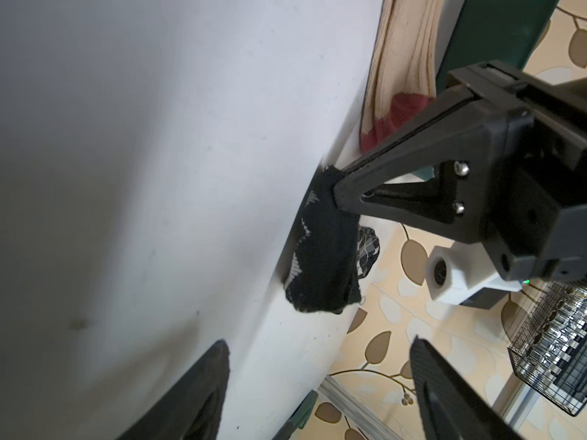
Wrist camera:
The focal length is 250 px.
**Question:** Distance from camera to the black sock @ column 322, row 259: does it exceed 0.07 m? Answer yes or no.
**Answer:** yes

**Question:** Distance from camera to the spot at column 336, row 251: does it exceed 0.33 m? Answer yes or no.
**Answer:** no

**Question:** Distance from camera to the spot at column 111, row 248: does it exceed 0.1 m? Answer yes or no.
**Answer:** no

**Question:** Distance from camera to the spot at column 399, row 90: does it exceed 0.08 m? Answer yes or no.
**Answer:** yes

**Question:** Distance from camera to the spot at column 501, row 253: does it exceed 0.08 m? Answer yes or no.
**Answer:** yes

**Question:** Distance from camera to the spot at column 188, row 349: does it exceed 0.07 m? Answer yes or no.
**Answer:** yes

